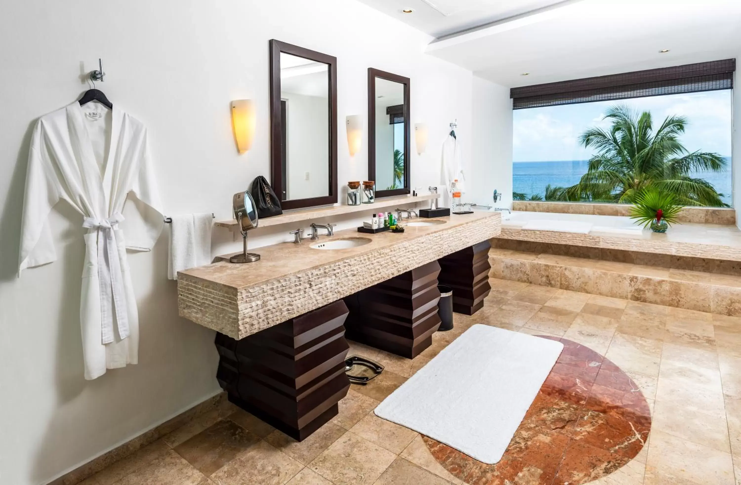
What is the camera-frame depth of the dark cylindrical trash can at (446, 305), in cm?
343.9
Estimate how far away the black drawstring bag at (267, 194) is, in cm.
247.1
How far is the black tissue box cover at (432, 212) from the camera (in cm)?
374.6
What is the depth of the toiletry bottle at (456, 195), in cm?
443.8
